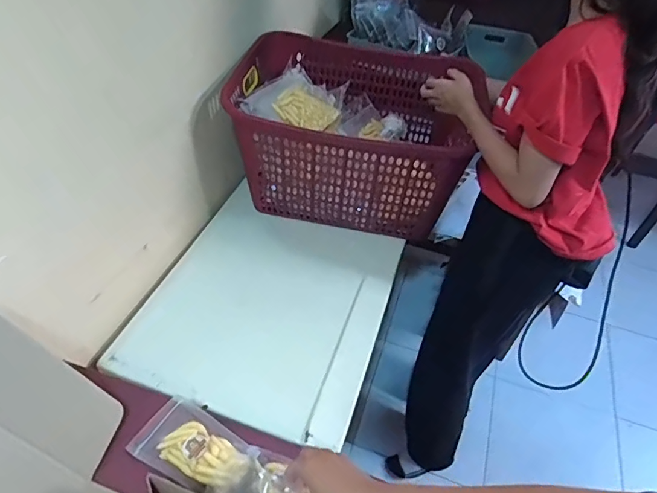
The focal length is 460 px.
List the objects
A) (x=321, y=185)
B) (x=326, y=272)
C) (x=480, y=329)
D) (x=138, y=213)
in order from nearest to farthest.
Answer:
(x=138, y=213) → (x=321, y=185) → (x=326, y=272) → (x=480, y=329)

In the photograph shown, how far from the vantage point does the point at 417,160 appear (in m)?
0.931

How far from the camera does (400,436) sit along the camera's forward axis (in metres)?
1.492

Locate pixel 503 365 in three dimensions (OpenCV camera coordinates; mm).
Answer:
(636, 434, 1682)

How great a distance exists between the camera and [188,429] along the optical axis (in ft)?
2.138

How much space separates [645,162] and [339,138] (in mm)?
2101

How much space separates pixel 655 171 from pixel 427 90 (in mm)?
2033

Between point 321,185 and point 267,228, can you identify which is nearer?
point 321,185

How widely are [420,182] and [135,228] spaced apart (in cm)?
59.0

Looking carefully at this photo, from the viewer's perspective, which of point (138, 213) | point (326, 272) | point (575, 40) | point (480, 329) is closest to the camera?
point (575, 40)

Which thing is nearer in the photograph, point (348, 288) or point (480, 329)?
point (348, 288)

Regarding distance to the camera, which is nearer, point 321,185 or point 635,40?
point 635,40

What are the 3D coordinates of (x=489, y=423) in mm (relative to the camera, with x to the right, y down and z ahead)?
(573, 628, 1645)

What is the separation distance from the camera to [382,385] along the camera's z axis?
62.96 inches

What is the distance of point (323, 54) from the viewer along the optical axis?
3.963ft

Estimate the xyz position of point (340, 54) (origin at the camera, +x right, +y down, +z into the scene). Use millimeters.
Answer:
(32, -499, 1204)

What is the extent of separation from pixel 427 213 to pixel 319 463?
2.190ft

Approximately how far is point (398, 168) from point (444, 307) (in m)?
0.596

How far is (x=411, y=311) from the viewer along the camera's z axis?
2134 mm

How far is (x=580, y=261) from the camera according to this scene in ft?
2.915

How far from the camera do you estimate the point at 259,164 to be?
102.2cm

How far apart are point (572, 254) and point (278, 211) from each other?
2.140ft

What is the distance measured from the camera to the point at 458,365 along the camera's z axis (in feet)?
4.583
